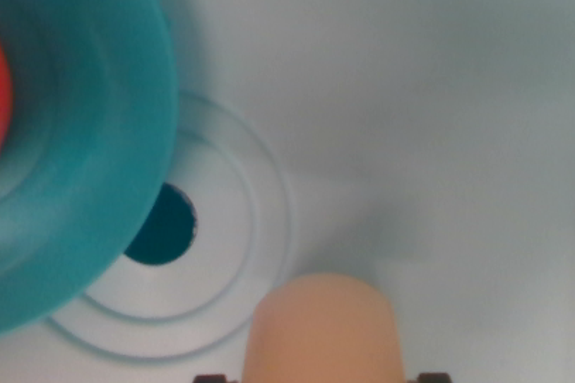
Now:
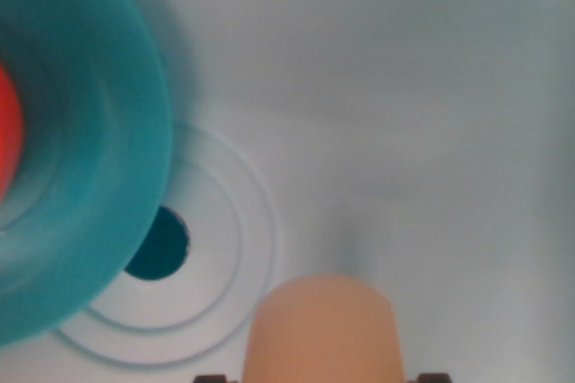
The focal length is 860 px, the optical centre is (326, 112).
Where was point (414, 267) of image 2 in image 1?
[441, 256]
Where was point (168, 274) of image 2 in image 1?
[173, 259]
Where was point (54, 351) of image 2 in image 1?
[46, 342]
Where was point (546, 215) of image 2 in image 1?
out of view
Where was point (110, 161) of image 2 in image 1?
[109, 135]
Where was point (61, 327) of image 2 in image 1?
[53, 315]
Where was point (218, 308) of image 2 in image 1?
[226, 298]
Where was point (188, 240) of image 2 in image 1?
[195, 222]
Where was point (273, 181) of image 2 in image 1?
[288, 160]
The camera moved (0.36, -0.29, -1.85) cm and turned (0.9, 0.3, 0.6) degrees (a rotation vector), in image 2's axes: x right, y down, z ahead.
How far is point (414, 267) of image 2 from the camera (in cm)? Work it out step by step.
Same point in image 1: (441, 256)
Lens distortion: small
Without the rotation = (441, 256) rotated by (-0.9, -0.3, -0.6) degrees = (438, 269)
Parallax in x = 438 - 414 = 24 px
Pixels from centre = 438 - 326 = 112 px
Depth = (focal length * move right - pixels from centre * move ahead) / parallax = (860 * 0.36 - 112 * (-1.85)) / 24 = (309.6 - (-207.2)) / 24 = 516.8 / 24 = 21.5 cm
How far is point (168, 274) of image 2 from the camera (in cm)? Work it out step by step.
Same point in image 1: (173, 259)
Lens distortion: small
Without the rotation = (173, 259) rotated by (-0.9, -0.3, -0.6) degrees = (170, 275)
Parallax in x = 170 - 168 = 2 px, too small to triangulate
Depth by eye ~ 20.2 cm
